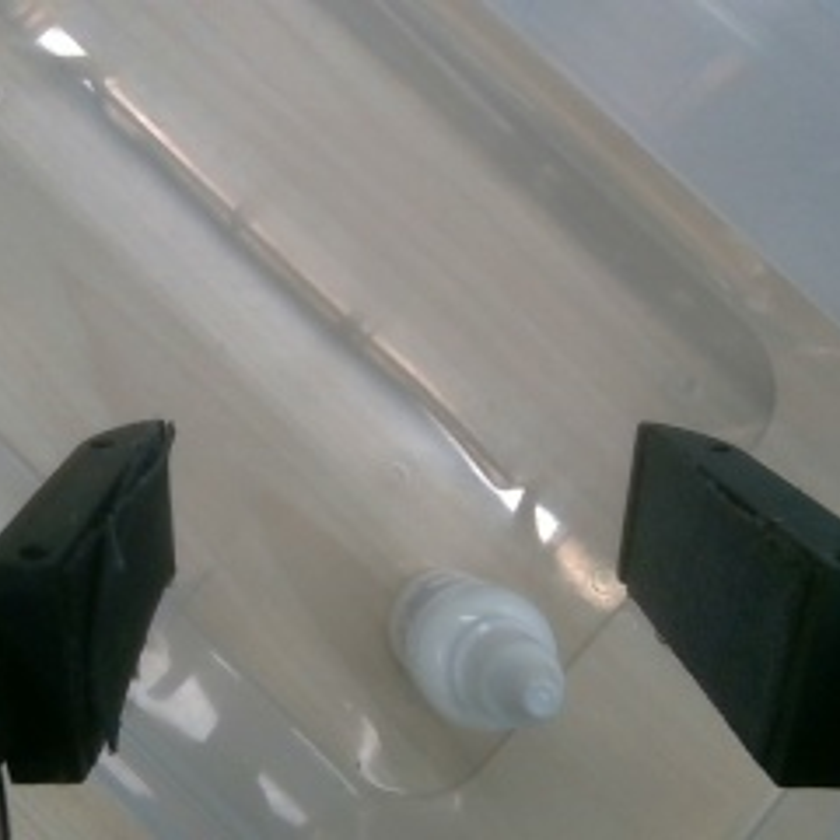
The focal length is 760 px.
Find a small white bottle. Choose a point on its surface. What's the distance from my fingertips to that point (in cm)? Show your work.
Where the fingertips would meet: at (387, 478), depth ≈ 11.2 cm
Small white bottle: at (474, 649), depth ≈ 14.7 cm
Ahead = object depth - fingertip depth = 14.7 - 11.2 = 3.5 cm
Right of the fingertips ≈ 2.0 cm
Down from the fingertips ≈ 3.6 cm
Straight-line distance = sqrt(ahead^2 + right^2 + down^2) = sqrt(3.5^2 + 2.0^2 + 3.6^2) = 5.4 cm
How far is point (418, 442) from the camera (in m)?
0.222
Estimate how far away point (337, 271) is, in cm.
22.5
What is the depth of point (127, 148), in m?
0.224
